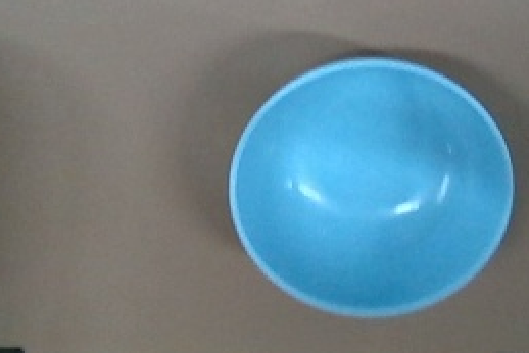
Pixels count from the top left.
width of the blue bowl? Roughly 13.5 cm.
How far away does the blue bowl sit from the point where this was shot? The camera is 42.2 cm from the blue bowl.
